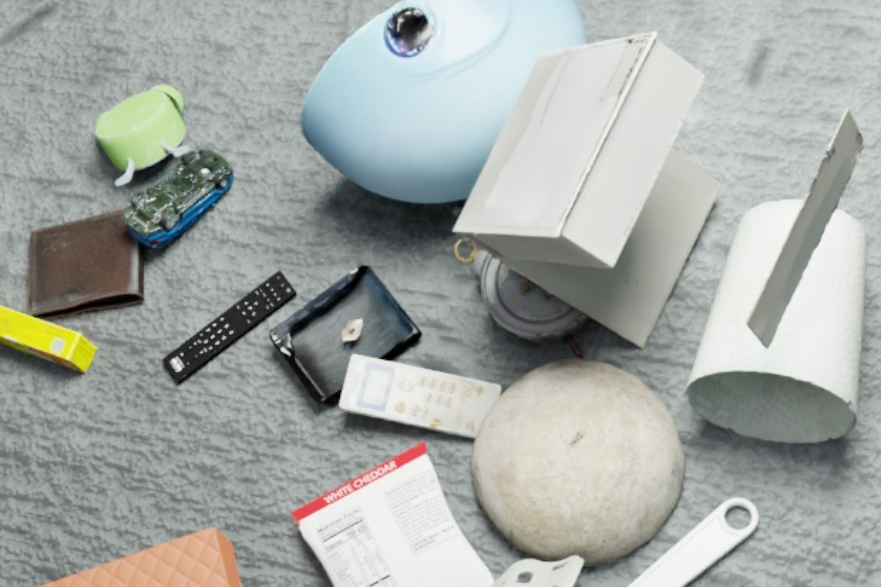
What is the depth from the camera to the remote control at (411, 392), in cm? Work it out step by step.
Edges: (343, 380), (488, 412)
True size parallel to the image plane ≈ 13.0 cm
Apparent size = sqrt((488 - 343)^2 + (412 - 380)^2) = 148 px
Focal length ≈ 1310 px
Depth = focal length * true size / apparent size = 1310 * 13.0 / 148 = 115.1 cm
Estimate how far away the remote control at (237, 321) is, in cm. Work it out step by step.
Edges: (168, 373), (289, 282)
True size parallel to the image plane ≈ 14.2 cm
Apparent size = sqrt((289 - 168)^2 + (373 - 282)^2) = 151 px
Depth = focal length * true size / apparent size = 1310 * 14.2 / 151 = 123.2 cm
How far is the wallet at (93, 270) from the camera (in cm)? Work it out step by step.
Edges: (28, 263), (142, 263)
True size parallel to the image plane ≈ 11.2 cm
Apparent size = 142 - 28 = 114 px
Depth = focal length * true size / apparent size = 1310 * 11.2 / 114 = 128.7 cm
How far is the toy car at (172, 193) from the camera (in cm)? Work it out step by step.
Edges: (133, 238), (223, 157)
True size parallel to the image plane ≈ 11.7 cm
Apparent size = sqrt((223 - 133)^2 + (238 - 157)^2) = 121 px
Depth = focal length * true size / apparent size = 1310 * 11.7 / 121 = 126.7 cm
